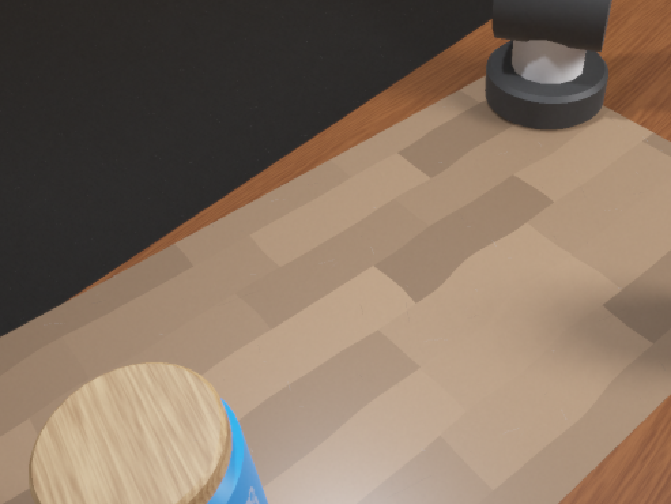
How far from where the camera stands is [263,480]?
1.409 feet

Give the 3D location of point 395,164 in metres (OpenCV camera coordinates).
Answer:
(0.050, -0.074, 0.610)

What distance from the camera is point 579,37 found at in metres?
0.563

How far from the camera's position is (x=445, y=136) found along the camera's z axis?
63.0 cm

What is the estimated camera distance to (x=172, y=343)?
0.504 meters

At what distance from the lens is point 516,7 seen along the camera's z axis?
0.563 meters

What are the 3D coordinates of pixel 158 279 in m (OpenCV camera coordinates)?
(-0.126, 0.020, 0.546)

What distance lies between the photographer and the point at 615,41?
0.712 m

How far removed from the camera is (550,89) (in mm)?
606

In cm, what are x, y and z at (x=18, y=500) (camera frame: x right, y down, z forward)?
(-17.7, 14.0, 43.9)

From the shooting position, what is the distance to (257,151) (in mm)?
1917

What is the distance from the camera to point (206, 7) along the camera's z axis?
8.110 feet
